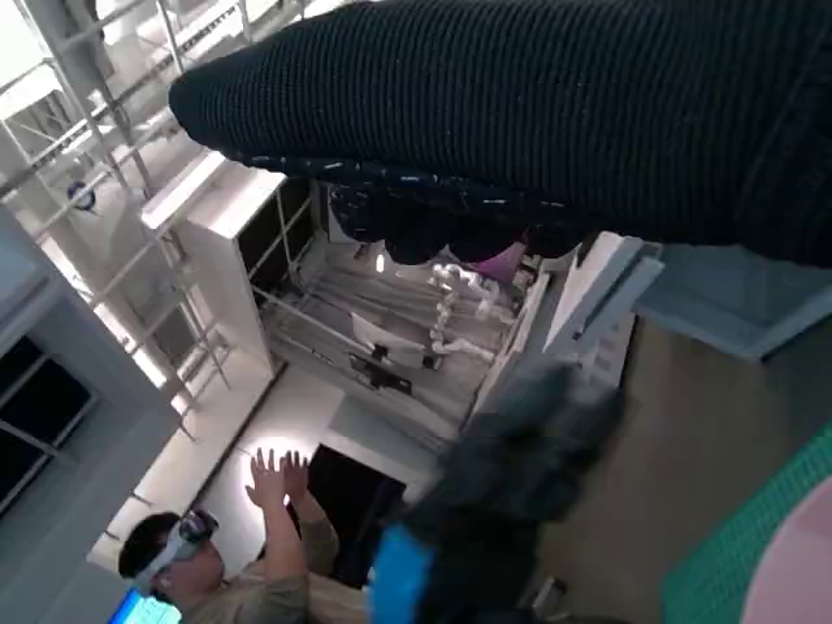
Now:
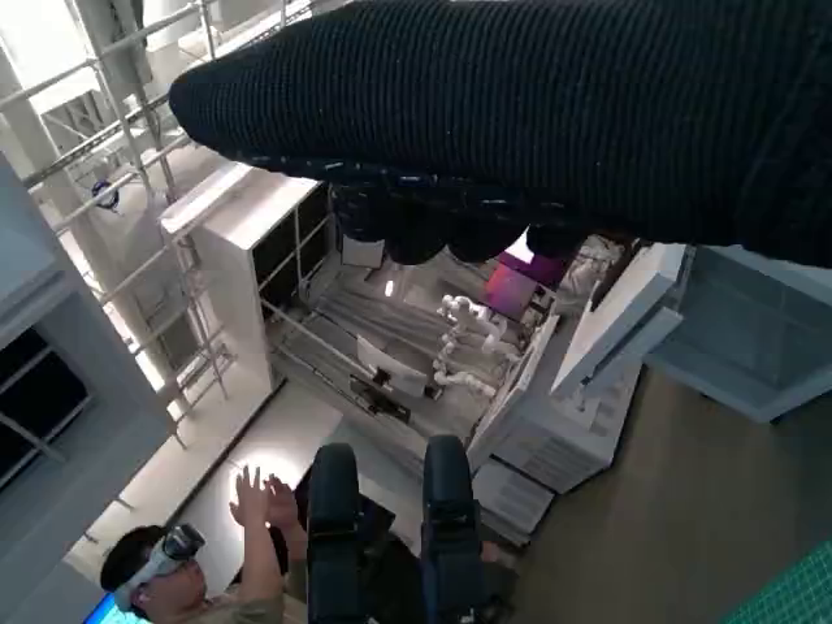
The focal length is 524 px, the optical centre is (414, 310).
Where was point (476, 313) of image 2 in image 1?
[467, 280]
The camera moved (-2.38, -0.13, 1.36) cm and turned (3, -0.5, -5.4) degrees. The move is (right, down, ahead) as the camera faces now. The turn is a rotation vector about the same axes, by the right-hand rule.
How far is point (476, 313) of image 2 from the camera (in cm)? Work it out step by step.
In image 1: (467, 280)
Lens distortion: small
With the camera's turn undone = (467, 280) rotated by (-3, 0.5, 5.4) degrees = (473, 313)
Shift in x = 473 − 476 = -3 px, too small to triangulate
Depth by eye ≈ 402.8 cm
